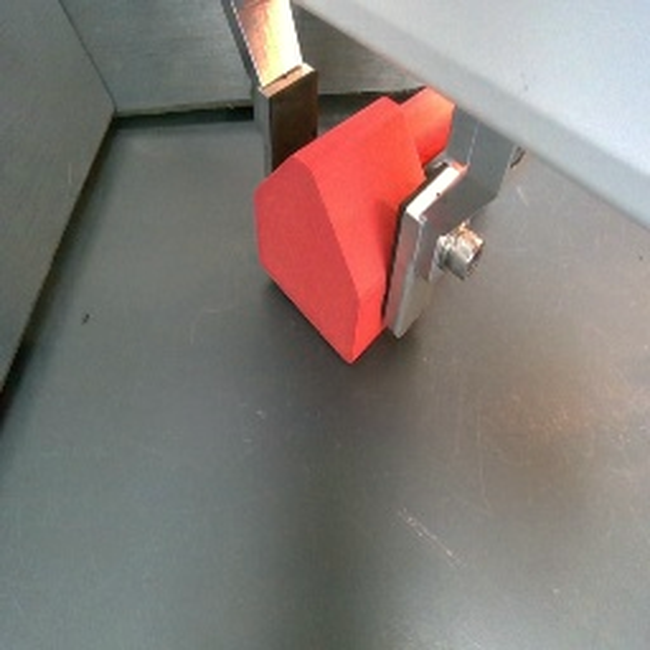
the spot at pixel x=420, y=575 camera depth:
10.7 cm
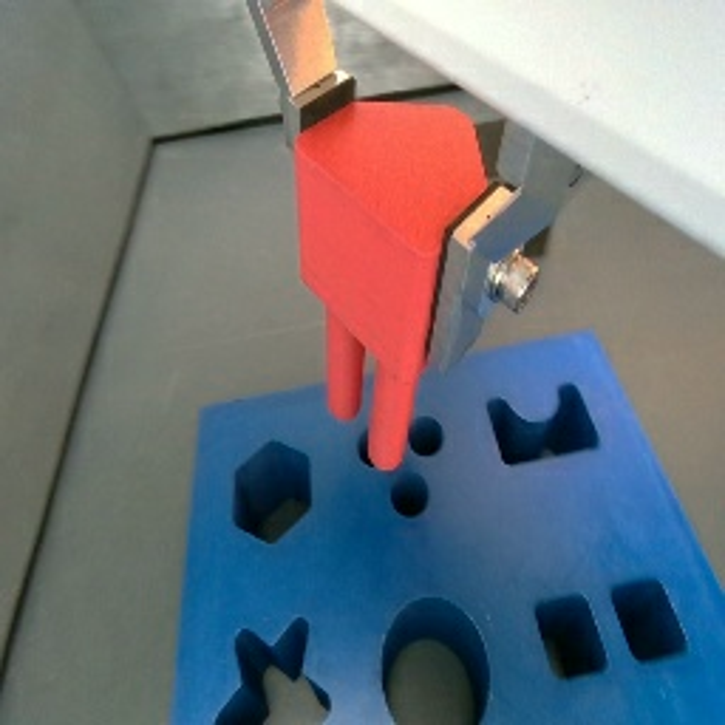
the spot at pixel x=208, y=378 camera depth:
32.9 cm
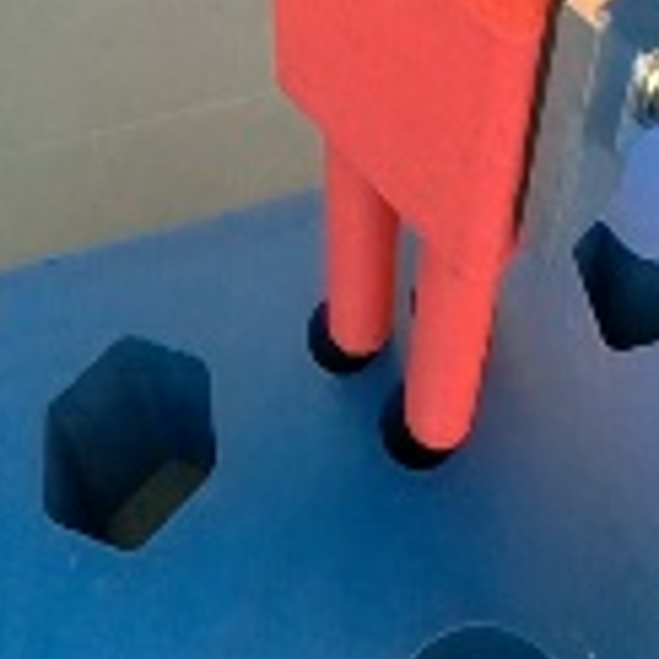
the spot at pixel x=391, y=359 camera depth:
20.8 cm
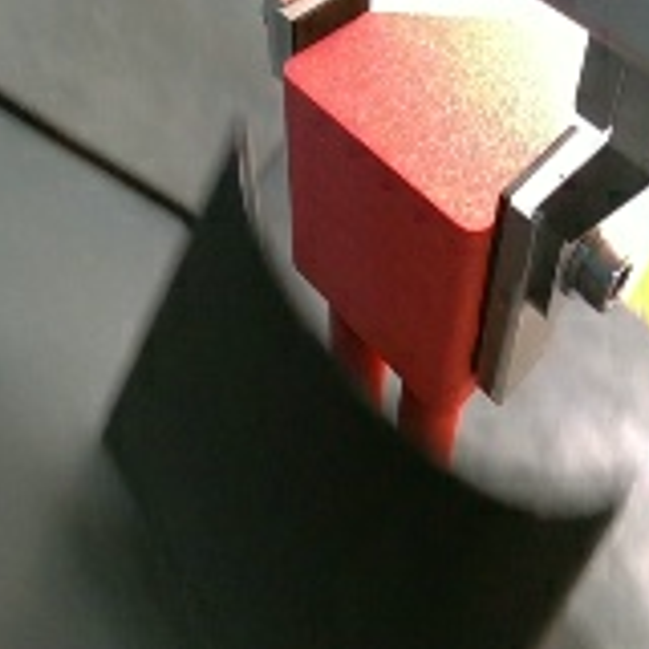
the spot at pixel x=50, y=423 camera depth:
17.0 cm
